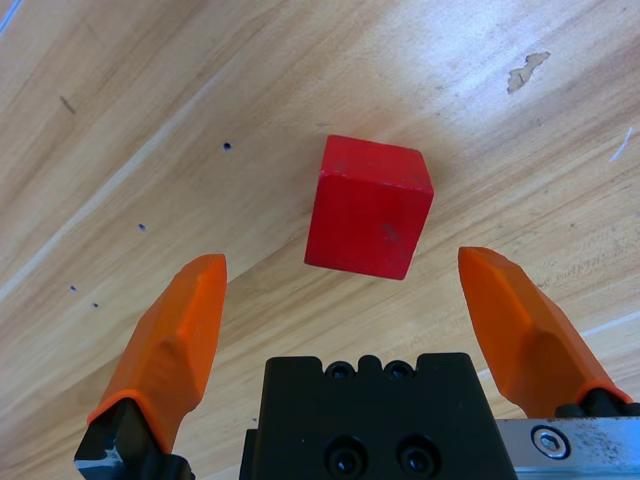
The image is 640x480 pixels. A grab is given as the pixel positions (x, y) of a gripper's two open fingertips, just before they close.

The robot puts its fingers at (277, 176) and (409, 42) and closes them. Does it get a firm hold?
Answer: No

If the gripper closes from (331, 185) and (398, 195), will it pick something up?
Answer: No

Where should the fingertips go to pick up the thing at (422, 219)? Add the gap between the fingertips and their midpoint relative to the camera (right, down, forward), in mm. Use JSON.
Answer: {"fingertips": [[291, 180], [436, 206]], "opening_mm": 62, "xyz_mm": [19, -21, 167]}

